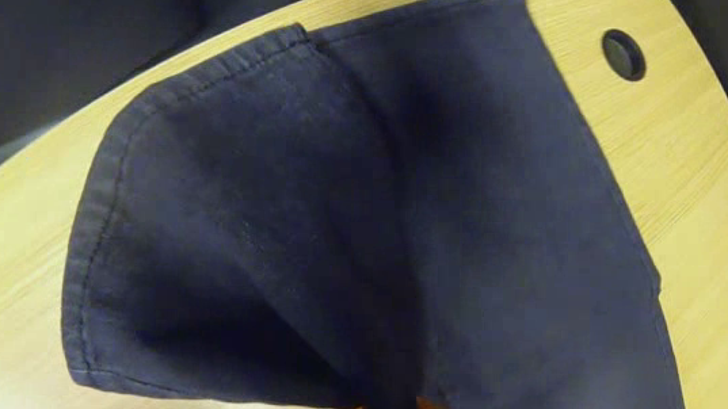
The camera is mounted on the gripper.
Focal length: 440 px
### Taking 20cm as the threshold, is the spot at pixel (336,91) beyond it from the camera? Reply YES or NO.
YES

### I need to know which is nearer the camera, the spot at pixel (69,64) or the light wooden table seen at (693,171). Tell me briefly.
The light wooden table seen at (693,171) is closest.

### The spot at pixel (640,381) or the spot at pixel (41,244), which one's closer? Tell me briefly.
The spot at pixel (41,244), by the look of it.

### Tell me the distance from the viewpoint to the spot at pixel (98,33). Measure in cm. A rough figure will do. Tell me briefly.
Looks like 58cm.

